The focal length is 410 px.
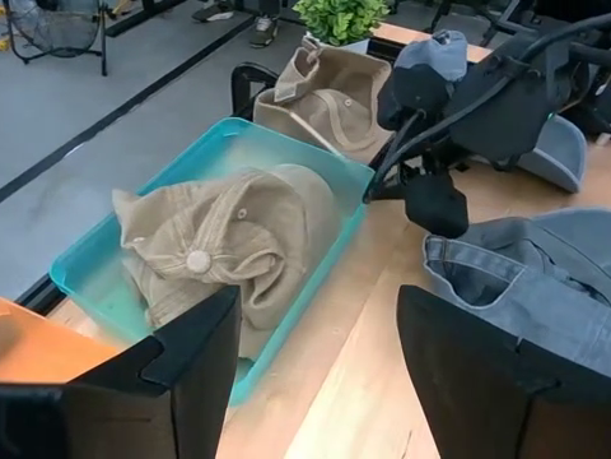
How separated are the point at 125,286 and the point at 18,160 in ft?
6.102

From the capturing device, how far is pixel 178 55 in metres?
2.542

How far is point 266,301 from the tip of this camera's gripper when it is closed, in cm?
21.9

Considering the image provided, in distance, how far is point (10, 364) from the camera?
0.308m

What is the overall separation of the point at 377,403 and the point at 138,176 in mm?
1688

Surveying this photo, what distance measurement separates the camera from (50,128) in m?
1.957

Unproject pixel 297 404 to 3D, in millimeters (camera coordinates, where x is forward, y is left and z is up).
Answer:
(321, 7, -137)

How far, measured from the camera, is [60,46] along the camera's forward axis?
2.265 metres

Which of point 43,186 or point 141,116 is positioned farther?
point 141,116

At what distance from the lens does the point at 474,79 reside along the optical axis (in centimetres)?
29.8

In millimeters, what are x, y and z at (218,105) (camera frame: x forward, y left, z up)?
(2188, 473, 666)

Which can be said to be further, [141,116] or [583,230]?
[141,116]

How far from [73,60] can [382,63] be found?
8.394ft

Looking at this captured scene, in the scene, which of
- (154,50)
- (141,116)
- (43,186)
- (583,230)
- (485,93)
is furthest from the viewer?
(154,50)

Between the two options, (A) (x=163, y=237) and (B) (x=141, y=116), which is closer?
(A) (x=163, y=237)

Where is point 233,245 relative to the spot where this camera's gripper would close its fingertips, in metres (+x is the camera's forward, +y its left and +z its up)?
(0.192, 0.055, 0.008)

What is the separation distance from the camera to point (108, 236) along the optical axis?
0.354 m

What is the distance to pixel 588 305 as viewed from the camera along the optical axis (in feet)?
1.063

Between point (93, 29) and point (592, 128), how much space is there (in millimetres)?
2513

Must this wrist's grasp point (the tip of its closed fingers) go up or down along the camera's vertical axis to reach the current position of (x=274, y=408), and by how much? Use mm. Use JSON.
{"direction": "down", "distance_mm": 119}

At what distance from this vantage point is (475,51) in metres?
0.740

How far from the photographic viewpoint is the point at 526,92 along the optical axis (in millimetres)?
277

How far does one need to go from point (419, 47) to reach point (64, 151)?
6.346 feet

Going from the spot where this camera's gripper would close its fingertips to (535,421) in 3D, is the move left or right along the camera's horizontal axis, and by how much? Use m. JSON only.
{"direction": "right", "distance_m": 0.030}

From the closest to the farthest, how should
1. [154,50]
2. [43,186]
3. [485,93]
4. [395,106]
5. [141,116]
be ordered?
[485,93], [395,106], [43,186], [141,116], [154,50]

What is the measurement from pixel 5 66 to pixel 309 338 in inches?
112.56

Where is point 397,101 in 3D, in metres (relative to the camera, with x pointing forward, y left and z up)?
(0.346, -0.075, 0.105)
